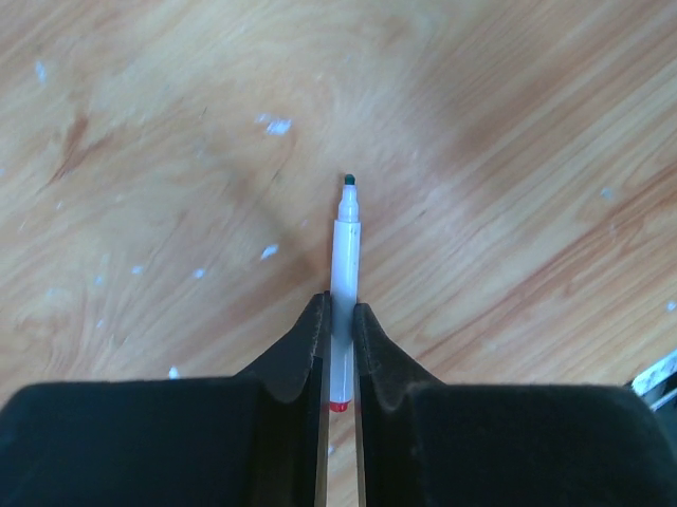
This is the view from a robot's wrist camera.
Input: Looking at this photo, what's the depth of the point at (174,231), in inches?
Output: 5.6
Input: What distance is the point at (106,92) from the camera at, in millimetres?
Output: 131
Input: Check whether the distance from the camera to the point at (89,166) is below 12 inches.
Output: Yes.
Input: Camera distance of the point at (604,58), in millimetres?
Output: 144
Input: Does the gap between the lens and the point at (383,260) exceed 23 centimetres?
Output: No.
